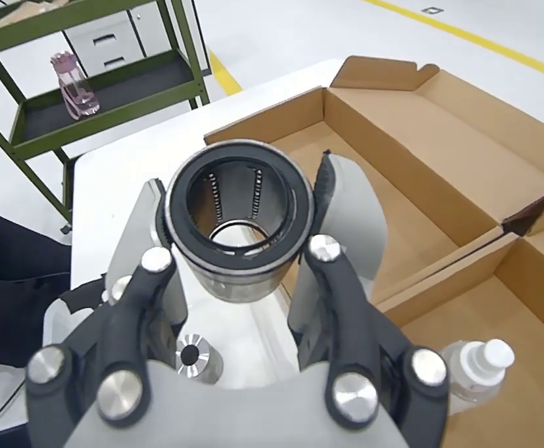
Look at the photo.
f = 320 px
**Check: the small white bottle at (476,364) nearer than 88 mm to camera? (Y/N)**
N

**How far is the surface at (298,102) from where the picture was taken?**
48.1 cm

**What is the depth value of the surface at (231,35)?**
225.1 cm

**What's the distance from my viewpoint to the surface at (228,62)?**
200.9 cm

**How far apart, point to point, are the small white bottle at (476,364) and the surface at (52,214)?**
161.0 cm

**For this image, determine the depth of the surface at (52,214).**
135.0 cm

